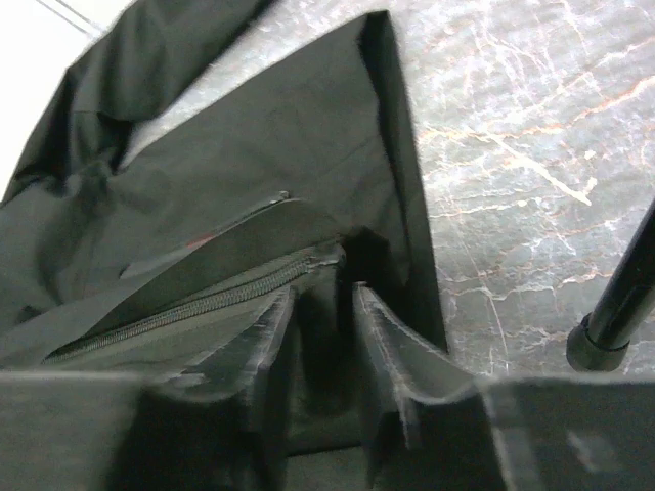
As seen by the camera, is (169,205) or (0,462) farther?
(169,205)

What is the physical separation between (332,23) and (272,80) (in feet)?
0.21

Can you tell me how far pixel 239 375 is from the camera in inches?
3.04

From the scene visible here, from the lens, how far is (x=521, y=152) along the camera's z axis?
0.703 ft

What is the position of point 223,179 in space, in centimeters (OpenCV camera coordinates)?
(-7.9, -5.0, 33.6)

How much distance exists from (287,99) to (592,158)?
20.0 cm

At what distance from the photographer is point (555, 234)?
0.634ft

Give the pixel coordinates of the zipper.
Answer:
(205, 302)

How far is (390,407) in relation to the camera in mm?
69

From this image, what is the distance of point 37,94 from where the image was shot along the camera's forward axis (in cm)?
74.0

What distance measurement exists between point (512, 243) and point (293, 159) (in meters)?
0.16

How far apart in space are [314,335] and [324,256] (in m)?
0.03

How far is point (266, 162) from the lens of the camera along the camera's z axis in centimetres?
31.4

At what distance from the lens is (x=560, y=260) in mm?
189

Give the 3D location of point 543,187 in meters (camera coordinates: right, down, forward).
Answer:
(0.100, -0.027, 0.203)

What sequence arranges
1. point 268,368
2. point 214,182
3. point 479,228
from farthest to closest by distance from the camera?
point 214,182 → point 479,228 → point 268,368

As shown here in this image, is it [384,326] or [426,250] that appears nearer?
[384,326]

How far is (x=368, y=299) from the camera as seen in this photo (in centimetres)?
13.1
